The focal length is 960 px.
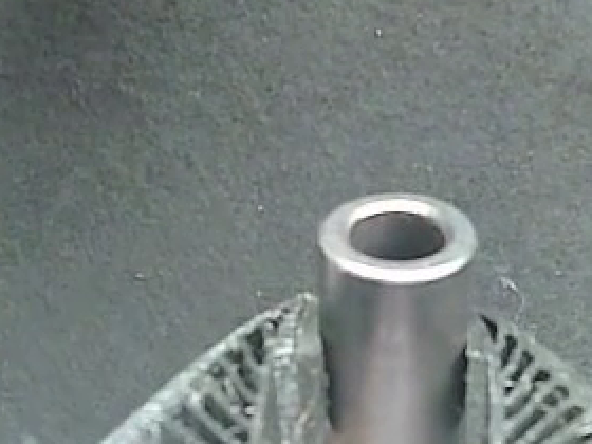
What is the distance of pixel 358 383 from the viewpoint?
12.3cm

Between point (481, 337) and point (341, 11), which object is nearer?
point (481, 337)

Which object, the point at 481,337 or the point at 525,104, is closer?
the point at 481,337

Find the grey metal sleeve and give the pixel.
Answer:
(394, 366)

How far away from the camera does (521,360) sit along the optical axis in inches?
4.63

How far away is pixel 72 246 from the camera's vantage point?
24.6 centimetres

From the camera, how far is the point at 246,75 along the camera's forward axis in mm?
242

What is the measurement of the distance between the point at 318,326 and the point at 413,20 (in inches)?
5.15

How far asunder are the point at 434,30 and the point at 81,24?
88mm

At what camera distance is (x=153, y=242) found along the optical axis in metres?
0.244

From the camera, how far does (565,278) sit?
0.234m

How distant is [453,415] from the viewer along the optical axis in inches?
5.00

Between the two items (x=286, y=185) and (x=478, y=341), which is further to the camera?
(x=286, y=185)

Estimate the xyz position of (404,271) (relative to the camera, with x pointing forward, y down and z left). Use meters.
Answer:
(0.115, 0.006, -0.013)

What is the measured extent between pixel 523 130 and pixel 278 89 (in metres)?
0.062

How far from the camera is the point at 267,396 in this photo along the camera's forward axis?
0.367 ft

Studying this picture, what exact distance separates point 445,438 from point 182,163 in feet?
0.435

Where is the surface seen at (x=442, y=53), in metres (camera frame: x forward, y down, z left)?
(0.237, -0.042, -0.037)
